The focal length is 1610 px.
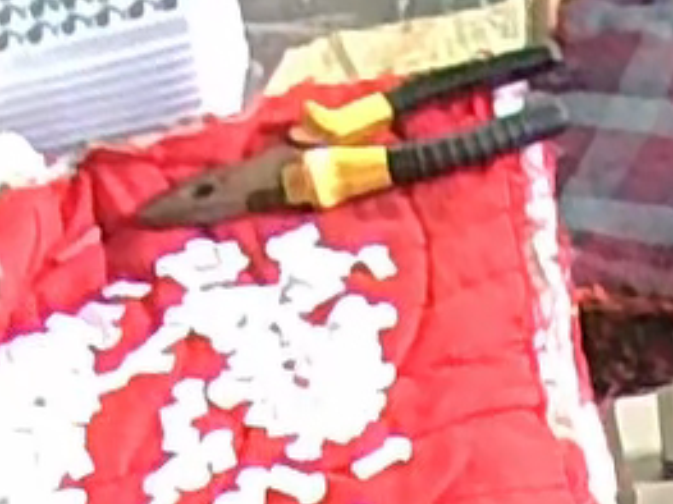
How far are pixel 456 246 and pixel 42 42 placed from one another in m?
0.161

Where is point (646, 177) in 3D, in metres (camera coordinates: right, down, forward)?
(0.174, -0.042, 0.899)

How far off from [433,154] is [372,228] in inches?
1.31

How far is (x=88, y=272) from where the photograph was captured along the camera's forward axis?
0.554 m

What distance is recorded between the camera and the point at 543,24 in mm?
1024

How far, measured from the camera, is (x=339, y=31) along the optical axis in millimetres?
638

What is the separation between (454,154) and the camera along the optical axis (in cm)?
54.1

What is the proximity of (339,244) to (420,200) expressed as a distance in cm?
3.2

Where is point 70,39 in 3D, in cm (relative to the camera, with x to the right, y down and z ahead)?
(-8.9, -7.1, 55.9)

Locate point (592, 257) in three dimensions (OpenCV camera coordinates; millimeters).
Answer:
(136, 2, 850)

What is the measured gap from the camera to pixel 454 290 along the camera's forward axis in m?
0.499

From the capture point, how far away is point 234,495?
451 mm

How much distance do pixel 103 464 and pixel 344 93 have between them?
171 mm

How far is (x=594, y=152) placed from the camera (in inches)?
35.74

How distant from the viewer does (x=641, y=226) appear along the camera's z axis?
2.824 feet

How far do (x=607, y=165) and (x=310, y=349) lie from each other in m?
0.445

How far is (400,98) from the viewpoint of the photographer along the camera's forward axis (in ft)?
1.852
